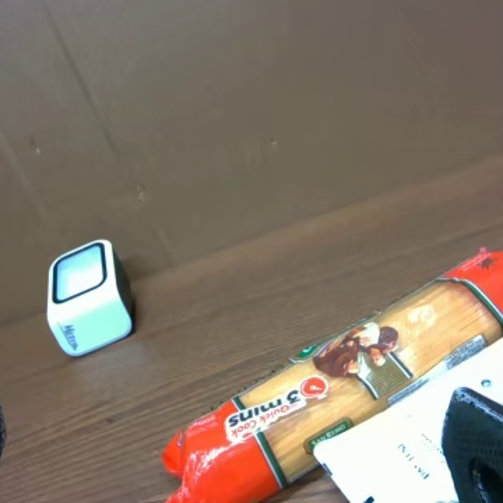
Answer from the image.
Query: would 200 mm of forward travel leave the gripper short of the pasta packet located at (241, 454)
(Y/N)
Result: N
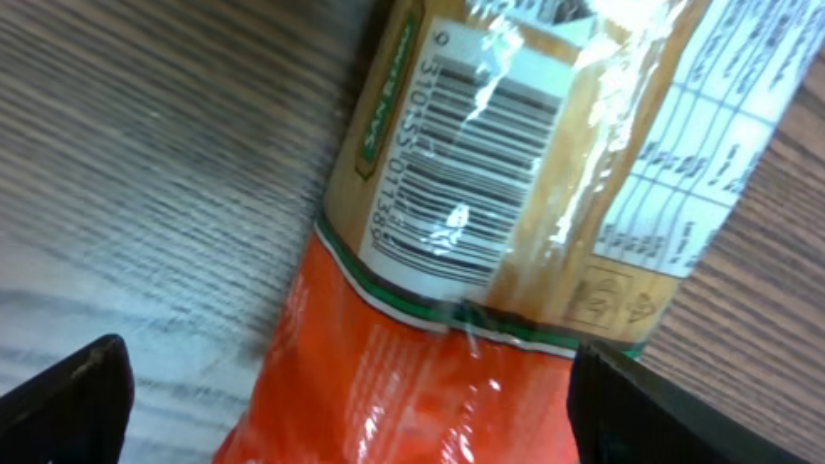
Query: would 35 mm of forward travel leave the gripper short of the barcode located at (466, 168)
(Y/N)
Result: N
